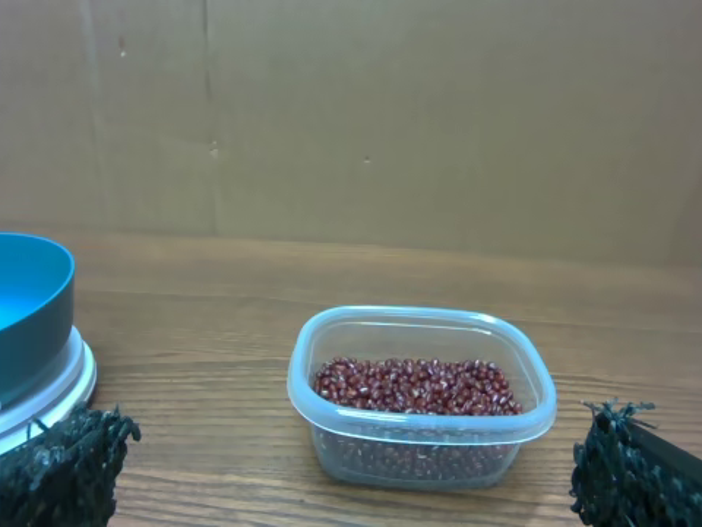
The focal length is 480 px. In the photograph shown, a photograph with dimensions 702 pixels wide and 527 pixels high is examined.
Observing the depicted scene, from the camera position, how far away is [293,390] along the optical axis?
10.65 inches

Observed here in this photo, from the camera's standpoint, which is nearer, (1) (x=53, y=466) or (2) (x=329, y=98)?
(1) (x=53, y=466)

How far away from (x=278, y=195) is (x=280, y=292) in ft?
0.514

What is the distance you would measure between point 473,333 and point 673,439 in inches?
6.53

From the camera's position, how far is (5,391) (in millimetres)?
275

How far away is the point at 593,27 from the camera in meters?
0.519

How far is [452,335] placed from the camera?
1.142 ft

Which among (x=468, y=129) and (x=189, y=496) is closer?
(x=189, y=496)

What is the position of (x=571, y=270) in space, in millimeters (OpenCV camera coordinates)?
(278, 8, 593)

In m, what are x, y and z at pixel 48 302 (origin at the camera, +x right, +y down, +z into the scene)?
(-0.178, 0.023, 0.281)

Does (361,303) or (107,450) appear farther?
(361,303)

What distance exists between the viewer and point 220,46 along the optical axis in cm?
53.9

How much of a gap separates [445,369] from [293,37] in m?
0.407

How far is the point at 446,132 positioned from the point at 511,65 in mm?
102

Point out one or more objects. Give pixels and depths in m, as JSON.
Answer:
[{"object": "tub", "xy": [421, 417], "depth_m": 0.251}, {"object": "scale", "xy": [32, 394], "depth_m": 0.296}]

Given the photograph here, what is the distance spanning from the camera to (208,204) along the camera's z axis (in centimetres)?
61.8

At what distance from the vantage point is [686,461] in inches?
2.76

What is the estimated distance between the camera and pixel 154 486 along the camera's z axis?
0.288 m
